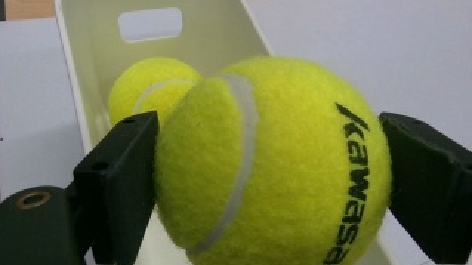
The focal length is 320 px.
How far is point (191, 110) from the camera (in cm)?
8.7
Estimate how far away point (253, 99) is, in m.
0.080
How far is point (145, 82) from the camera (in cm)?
17.8
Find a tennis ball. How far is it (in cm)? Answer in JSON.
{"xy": [274, 159], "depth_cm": 7.7}
